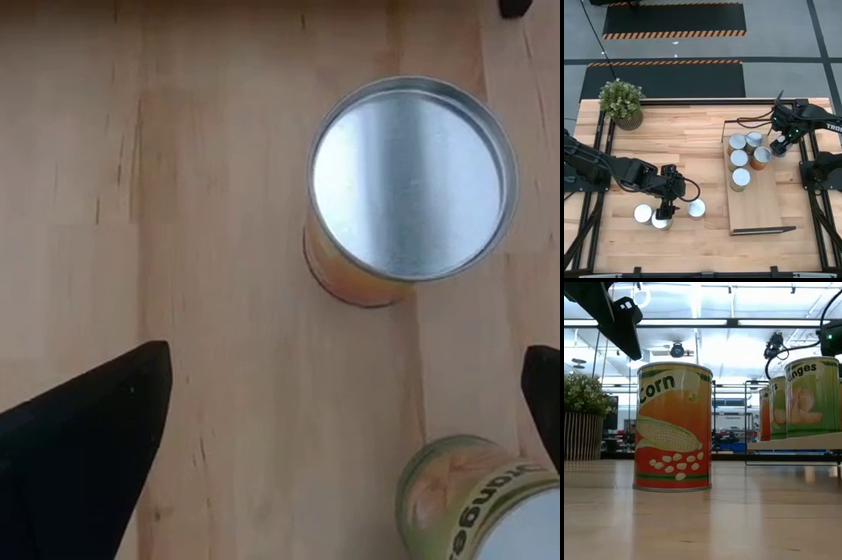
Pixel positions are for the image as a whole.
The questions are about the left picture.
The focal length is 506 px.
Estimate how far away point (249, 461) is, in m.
0.239
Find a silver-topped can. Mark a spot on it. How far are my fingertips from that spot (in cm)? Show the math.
Where the fingertips would meet: at (360, 373), depth ≈ 11.0 cm
Silver-topped can: at (411, 179), depth ≈ 16.2 cm
Ahead = object depth - fingertip depth = 16.2 - 11.0 = 5.2 cm
Right of the fingertips ≈ 2.1 cm
Down from the fingertips ≈ -5.3 cm
Straight-line distance = sqrt(ahead^2 + right^2 + down^2) = sqrt(5.2^2 + 2.1^2 + (-5.3)^2) = 7.7 cm
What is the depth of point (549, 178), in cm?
26.5
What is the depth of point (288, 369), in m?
0.246
